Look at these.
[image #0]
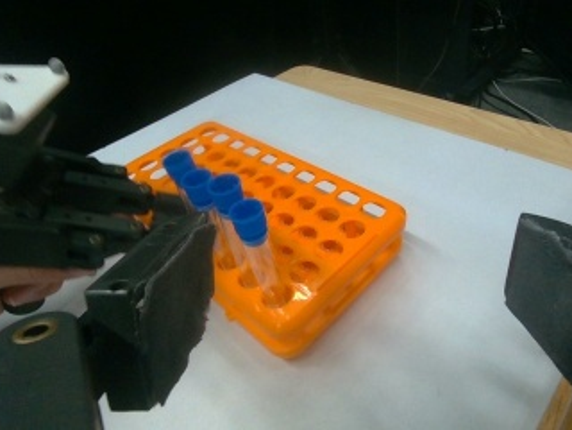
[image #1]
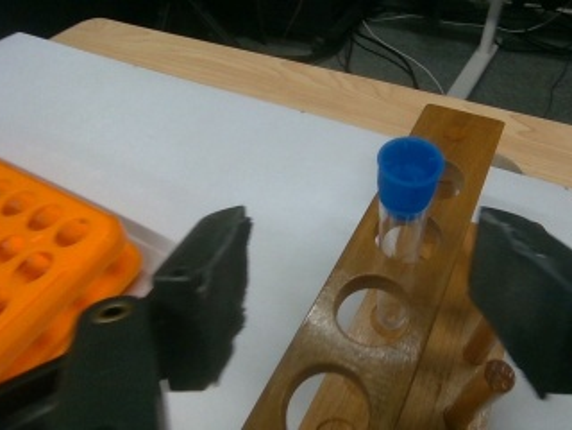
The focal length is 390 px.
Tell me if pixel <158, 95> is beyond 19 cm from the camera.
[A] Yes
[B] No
A
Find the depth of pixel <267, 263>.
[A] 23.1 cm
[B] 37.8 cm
A
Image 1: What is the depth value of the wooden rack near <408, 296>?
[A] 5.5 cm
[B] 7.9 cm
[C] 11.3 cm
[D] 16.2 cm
C
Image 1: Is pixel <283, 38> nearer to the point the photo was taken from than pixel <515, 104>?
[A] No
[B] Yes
A
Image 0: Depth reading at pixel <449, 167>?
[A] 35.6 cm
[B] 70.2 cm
A
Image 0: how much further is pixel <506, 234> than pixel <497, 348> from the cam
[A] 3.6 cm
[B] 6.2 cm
B
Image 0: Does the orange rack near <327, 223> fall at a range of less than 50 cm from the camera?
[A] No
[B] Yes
B
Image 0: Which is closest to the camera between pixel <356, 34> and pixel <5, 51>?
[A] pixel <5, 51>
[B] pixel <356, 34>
A
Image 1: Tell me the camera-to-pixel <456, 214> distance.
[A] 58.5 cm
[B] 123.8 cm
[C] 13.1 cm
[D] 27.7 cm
C
